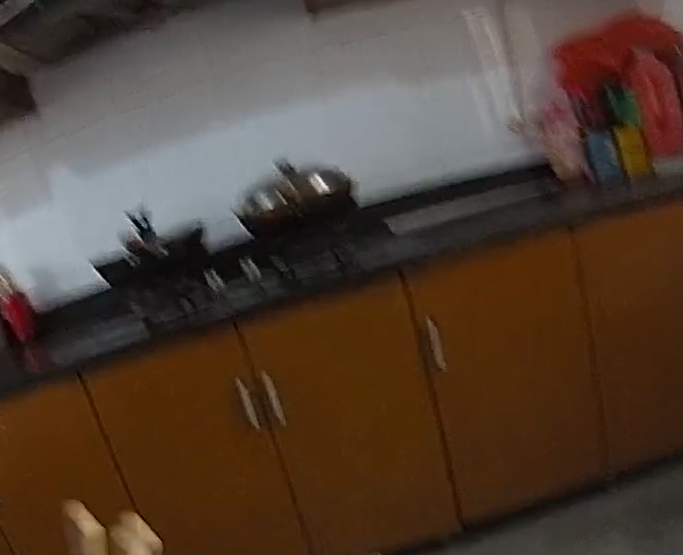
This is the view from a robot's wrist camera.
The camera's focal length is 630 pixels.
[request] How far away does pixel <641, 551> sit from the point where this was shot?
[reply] 4 ft
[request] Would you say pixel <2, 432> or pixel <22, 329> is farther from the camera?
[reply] pixel <22, 329>
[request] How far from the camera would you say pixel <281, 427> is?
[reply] 5 ft
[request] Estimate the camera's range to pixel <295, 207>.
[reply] 5 ft
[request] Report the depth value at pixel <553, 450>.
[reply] 5 ft
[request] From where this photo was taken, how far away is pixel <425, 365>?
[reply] 5 ft
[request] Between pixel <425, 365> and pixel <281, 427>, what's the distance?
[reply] 1 ft
